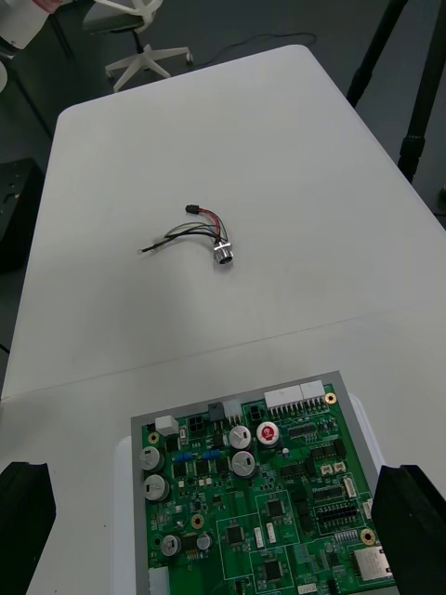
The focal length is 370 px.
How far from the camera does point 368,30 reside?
2.514m

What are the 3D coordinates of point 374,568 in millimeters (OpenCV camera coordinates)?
(102, 175, 234)

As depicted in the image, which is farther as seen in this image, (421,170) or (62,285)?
(421,170)

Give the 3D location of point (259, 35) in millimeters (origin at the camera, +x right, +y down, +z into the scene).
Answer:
(322, -2024, 2783)

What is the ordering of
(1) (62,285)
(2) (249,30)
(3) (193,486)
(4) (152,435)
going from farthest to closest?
(2) (249,30) > (1) (62,285) > (4) (152,435) > (3) (193,486)

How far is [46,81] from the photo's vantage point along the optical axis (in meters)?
3.036

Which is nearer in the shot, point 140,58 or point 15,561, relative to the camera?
point 15,561

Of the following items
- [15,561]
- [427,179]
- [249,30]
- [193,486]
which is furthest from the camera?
[249,30]

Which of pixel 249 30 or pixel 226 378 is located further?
pixel 249 30

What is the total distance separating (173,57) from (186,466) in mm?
3161

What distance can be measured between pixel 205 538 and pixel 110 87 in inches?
123.98

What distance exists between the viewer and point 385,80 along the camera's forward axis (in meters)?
2.211

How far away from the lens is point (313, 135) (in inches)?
30.14

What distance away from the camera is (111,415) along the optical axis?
50.1 cm

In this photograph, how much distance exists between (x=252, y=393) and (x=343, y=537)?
12.2 cm

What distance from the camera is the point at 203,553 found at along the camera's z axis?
0.872 feet

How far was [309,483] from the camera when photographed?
0.277 meters

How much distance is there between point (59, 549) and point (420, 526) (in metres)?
0.474

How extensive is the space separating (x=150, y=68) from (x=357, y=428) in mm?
3056

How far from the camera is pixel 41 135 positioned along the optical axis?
2461mm

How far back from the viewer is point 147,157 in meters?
0.838

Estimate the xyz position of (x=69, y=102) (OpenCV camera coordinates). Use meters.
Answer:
(-1.123, -1.480, 2.733)

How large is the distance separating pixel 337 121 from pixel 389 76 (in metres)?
1.928
